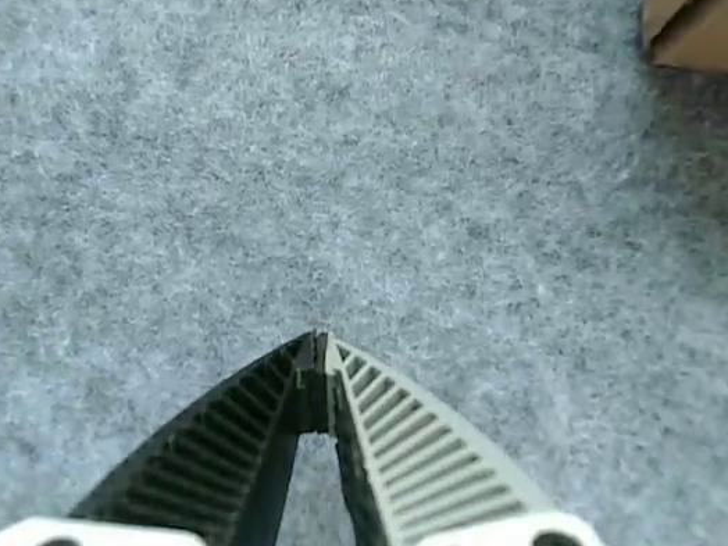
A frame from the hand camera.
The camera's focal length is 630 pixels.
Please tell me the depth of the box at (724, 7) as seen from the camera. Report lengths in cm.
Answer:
10.6 cm
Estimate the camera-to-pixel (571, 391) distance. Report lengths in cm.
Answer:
13.0 cm
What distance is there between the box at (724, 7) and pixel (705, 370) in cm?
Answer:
6.9 cm
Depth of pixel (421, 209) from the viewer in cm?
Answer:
13.2 cm
